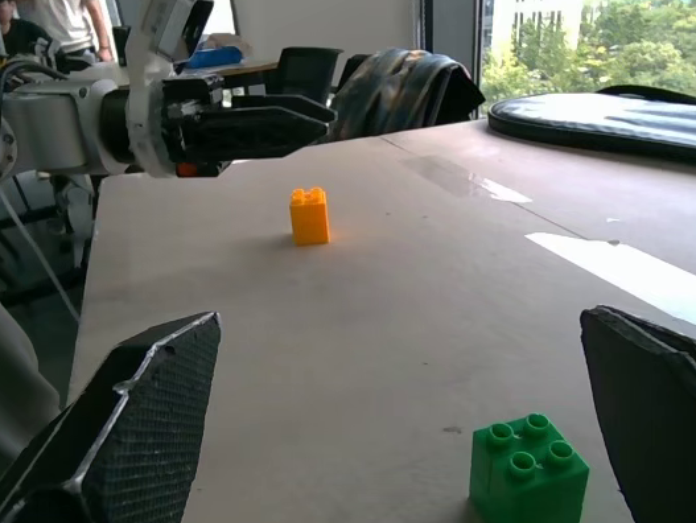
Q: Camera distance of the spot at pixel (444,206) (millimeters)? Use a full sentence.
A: From where the picture was taken, the spot at pixel (444,206) is about 499 mm away.
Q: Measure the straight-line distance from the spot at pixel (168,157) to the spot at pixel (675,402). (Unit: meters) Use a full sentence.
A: Going straight from the spot at pixel (168,157) to the spot at pixel (675,402) covers 0.346 m.
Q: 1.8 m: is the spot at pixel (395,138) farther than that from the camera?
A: no
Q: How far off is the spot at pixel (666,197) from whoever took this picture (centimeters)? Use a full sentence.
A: The range from the camera to the spot at pixel (666,197) is 48.6 cm.
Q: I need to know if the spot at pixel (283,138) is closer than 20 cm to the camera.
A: no
